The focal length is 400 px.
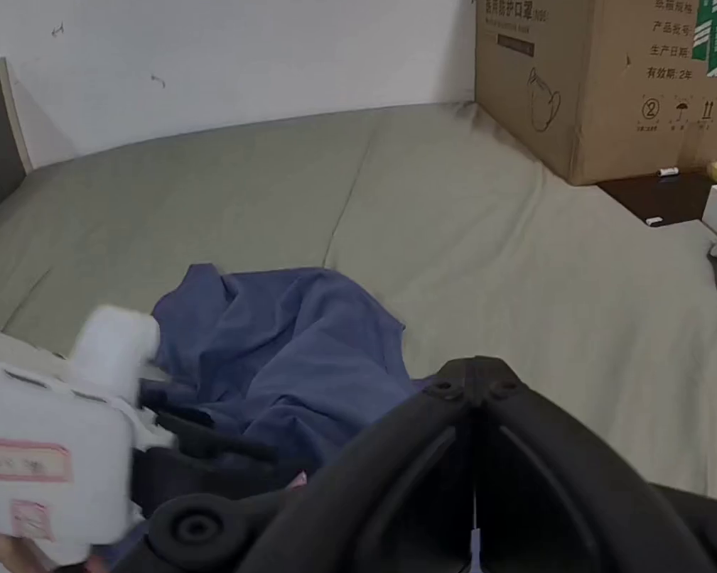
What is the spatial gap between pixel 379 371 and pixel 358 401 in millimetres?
39

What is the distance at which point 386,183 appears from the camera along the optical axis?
67.0cm

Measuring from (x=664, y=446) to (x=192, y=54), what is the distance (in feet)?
4.08

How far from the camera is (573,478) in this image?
0.197 ft

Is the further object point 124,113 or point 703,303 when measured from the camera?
point 124,113

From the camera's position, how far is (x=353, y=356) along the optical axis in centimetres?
36.5

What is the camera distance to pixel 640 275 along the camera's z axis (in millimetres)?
408

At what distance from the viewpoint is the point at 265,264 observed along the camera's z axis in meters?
0.53

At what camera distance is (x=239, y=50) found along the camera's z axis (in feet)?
3.11

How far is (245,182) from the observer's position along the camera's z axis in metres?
0.74

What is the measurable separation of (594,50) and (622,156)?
20.9cm

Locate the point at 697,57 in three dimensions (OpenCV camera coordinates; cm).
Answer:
(57.3, -38.2, 43.7)

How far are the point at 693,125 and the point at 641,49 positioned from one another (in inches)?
8.57

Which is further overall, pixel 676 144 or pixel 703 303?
pixel 676 144

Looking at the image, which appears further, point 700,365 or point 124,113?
point 124,113

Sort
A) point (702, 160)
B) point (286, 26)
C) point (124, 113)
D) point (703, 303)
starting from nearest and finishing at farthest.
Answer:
point (703, 303) → point (702, 160) → point (286, 26) → point (124, 113)

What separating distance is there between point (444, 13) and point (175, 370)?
1.04 meters

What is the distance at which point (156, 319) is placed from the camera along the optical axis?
1.454ft

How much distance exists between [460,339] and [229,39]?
0.99 m

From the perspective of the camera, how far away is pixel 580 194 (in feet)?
1.88

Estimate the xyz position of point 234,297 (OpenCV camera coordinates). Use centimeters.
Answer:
(-14.2, 1.7, 45.6)

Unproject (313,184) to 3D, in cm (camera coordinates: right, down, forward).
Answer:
(-8.4, -17.5, 69.9)

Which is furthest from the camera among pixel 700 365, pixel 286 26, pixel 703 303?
pixel 286 26
